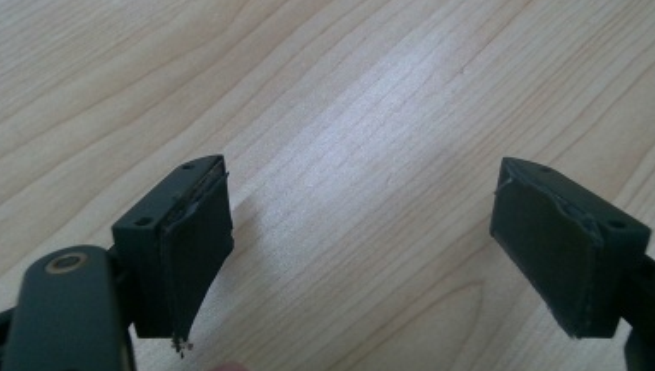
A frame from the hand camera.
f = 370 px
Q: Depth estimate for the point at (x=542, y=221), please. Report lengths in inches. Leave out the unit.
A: 3.0
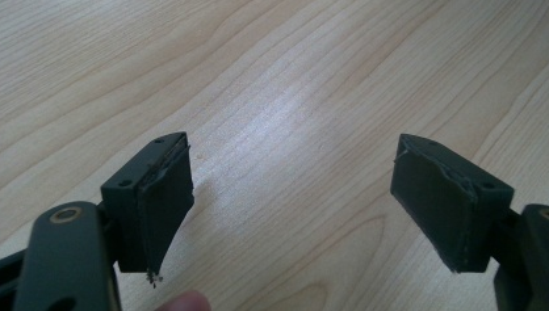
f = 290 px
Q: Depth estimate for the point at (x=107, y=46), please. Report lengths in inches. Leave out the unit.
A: 5.5
